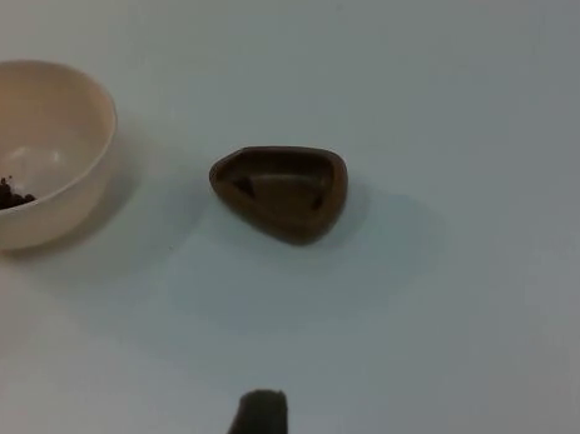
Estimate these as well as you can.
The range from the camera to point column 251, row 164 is 53 centimeters.
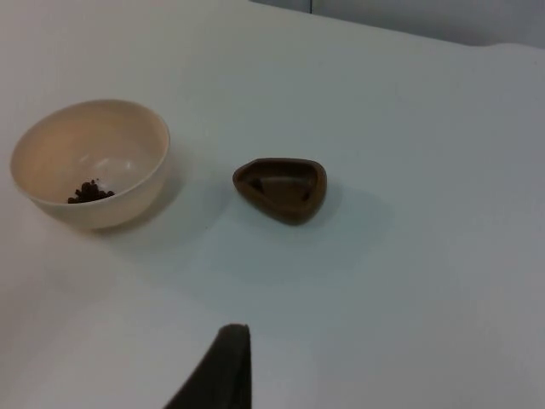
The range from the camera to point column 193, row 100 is 64 centimeters.
